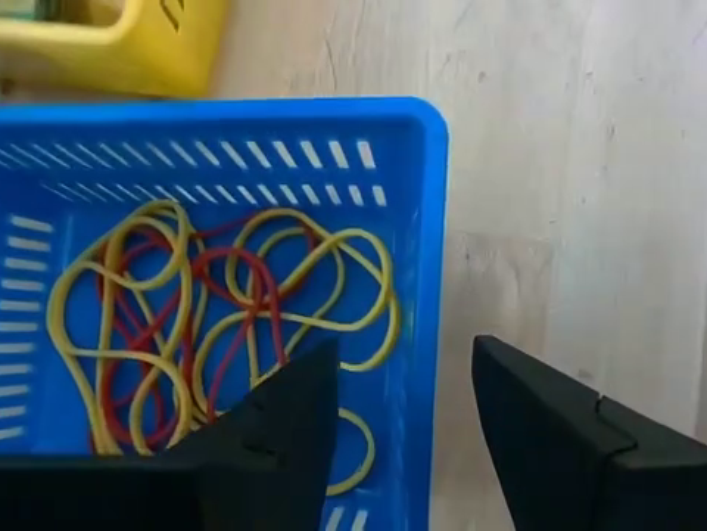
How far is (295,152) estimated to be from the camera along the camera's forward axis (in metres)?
0.128

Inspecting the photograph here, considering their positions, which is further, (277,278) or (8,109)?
(277,278)

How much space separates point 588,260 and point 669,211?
2.8cm

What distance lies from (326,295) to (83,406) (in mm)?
98

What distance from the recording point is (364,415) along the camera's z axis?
0.498ft

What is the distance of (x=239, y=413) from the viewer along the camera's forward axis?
6.9 cm

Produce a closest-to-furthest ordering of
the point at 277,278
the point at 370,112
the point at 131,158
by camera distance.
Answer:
the point at 370,112
the point at 131,158
the point at 277,278

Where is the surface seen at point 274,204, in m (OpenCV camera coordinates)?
(-0.027, -0.021, 0.163)

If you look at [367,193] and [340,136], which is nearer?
[340,136]

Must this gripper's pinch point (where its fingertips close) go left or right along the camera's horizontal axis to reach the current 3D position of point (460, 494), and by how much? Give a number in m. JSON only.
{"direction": "right", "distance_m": 0.020}

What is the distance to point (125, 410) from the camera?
0.552 feet

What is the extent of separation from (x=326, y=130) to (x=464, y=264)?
0.064 metres

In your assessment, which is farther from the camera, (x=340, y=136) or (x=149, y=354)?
(x=149, y=354)

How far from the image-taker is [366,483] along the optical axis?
0.490 feet

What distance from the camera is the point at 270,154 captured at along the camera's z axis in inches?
5.13

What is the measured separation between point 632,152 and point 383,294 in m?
0.089

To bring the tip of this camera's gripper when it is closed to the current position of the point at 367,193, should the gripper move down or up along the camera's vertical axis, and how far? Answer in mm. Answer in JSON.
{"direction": "up", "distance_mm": 42}

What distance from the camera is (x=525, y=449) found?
79 millimetres

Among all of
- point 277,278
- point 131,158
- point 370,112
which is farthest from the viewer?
point 277,278

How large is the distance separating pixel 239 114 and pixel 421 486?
92 millimetres

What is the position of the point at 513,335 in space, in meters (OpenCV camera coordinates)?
(0.049, 0.022, 0.146)

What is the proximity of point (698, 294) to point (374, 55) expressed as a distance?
0.422ft

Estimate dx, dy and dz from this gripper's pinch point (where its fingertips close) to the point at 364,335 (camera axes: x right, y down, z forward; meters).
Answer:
(-0.009, 0.003, 0.046)

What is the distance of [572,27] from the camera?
0.506ft

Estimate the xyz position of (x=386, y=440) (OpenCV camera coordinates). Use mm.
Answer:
(10, 55, 149)

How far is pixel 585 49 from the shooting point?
153 millimetres

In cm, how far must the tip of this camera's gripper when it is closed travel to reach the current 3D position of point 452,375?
4.5
